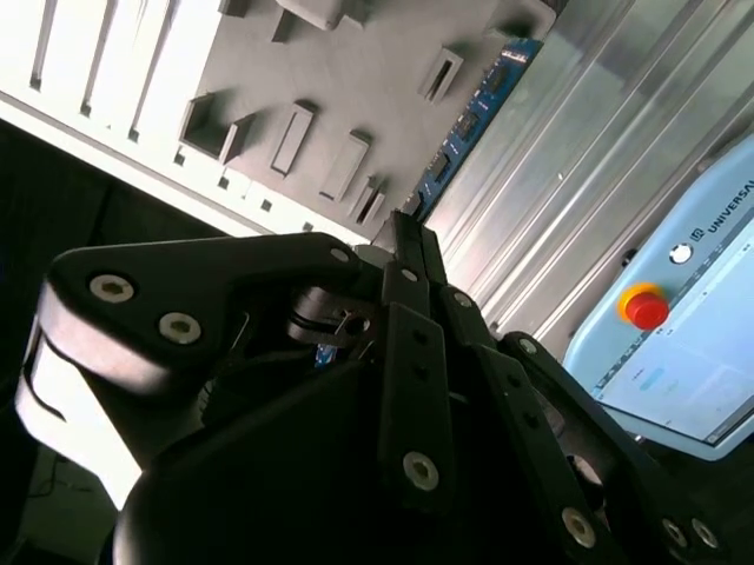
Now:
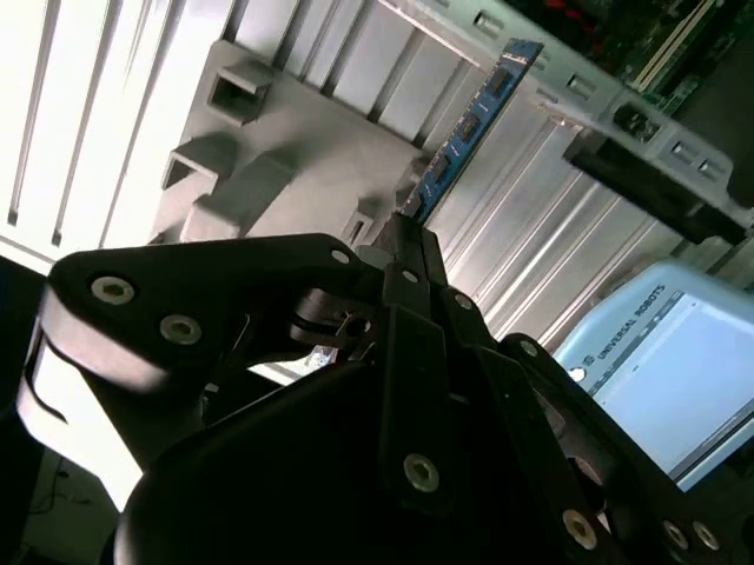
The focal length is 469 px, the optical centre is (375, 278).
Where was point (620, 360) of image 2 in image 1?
[731, 235]
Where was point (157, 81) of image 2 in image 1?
out of view
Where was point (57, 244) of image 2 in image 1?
[86, 114]
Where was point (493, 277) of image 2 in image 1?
[585, 145]
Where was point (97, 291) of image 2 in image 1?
on the gripper
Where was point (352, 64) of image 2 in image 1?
out of view
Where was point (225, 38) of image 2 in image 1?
out of view
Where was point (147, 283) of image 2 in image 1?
on the gripper
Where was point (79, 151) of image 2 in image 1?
out of view
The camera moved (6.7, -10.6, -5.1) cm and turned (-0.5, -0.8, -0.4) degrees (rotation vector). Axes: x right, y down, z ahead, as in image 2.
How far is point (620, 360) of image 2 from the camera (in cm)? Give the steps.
Match in image 1: (731, 235)
Lens distortion: small
Without the rotation = (731, 235) rotated by (0.5, 0.8, 0.4) degrees = (742, 233)
Disparity in y = 233 - 360 = -127 px
Pixels from centre = 233 - 278 = -45 px
Depth = (focal length * move down - pixels from centre * move ahead) / disparity = (469 * (-10.6) - (-45) * (-5.1)) / (-127) = (-4971.4 - 229.5) / (-127) = -5200.9 / (-127) = 41.0 cm
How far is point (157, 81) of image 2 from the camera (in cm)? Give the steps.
Match in image 1: out of view, so can't triangulate
Depth ~ 35.2 cm
